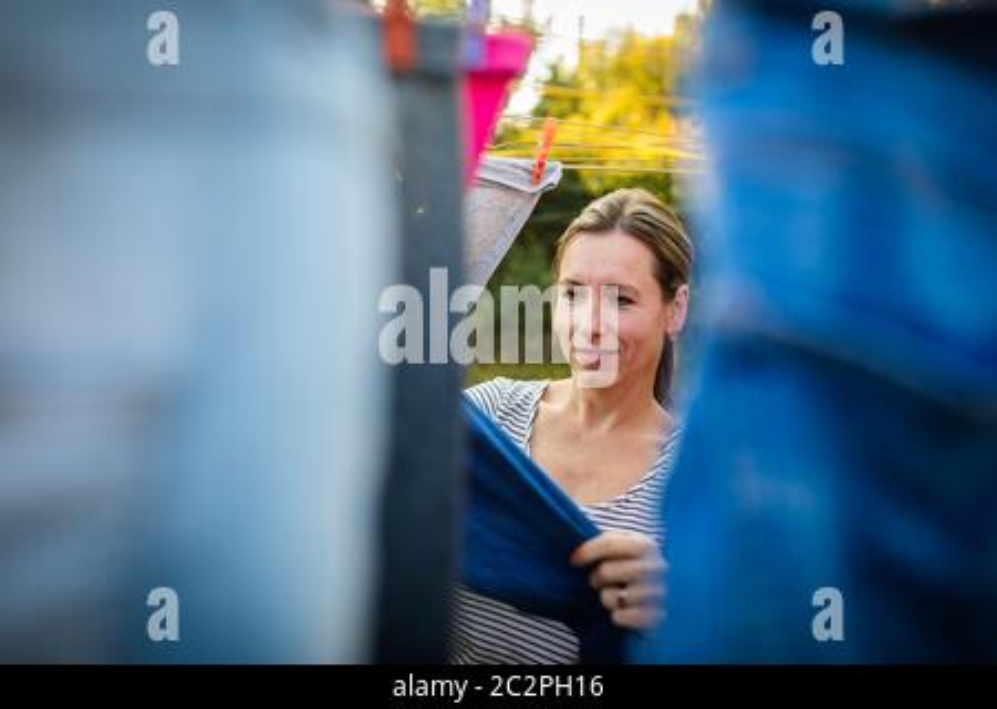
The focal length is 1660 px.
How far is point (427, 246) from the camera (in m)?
0.916
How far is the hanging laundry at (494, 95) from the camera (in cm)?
106.7
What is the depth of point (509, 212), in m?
1.777
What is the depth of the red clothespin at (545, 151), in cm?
178.9
